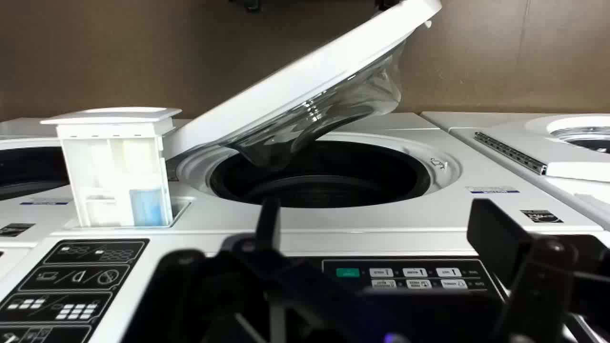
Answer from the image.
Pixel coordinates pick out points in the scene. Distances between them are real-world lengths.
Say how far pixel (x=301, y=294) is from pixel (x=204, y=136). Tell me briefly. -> Just about 15.1 inches.
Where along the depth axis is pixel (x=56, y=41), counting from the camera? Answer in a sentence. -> That's 41.6 inches.
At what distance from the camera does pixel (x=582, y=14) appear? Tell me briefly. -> Roughly 41.2 inches from the viewpoint.
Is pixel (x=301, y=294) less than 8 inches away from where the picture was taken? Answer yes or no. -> Yes
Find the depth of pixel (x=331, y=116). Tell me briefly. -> Maybe 20.2 inches.
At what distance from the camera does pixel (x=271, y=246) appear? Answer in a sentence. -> Its depth is about 4.7 inches.
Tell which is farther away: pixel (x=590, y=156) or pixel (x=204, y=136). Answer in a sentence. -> Pixel (x=590, y=156) sits farther back.
